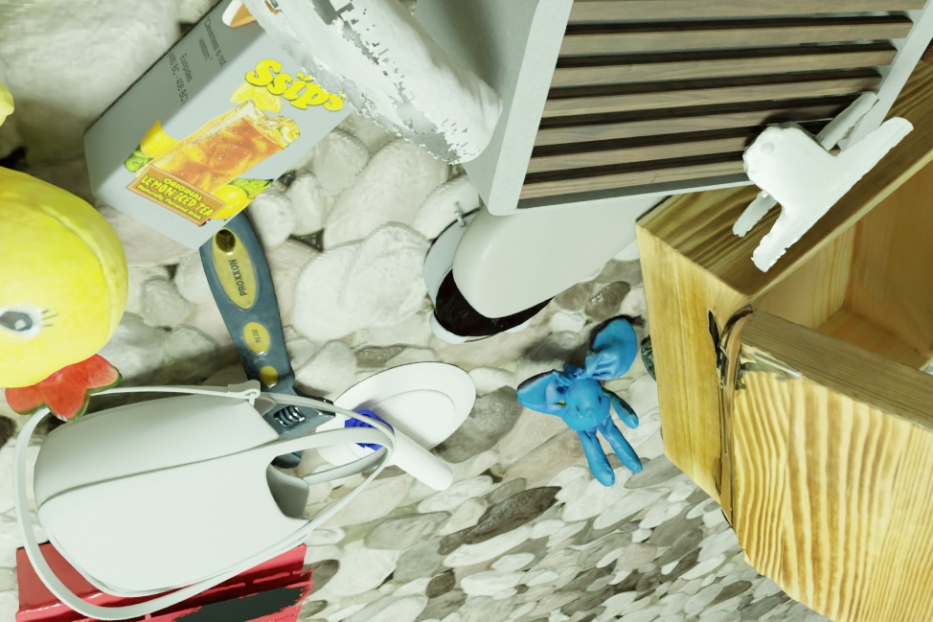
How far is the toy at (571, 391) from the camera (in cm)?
74.8
